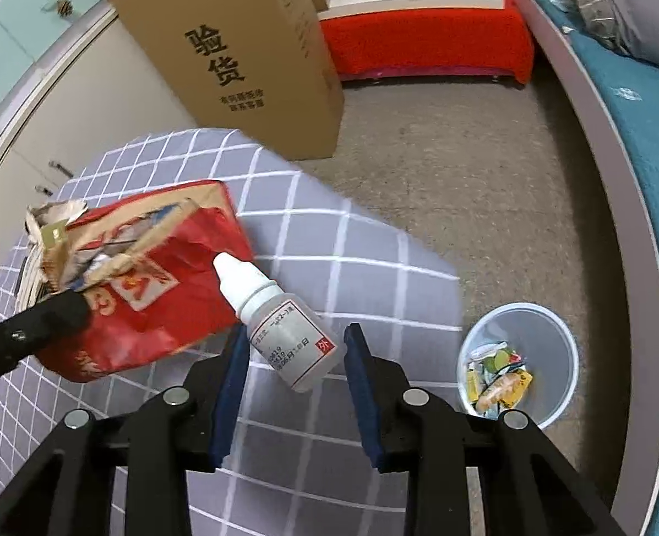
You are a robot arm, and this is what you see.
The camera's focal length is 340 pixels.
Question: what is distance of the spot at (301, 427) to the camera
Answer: Depth: 16.4 cm.

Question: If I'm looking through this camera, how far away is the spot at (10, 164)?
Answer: About 46.2 cm.

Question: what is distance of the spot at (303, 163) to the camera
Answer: It's about 118.5 cm away.

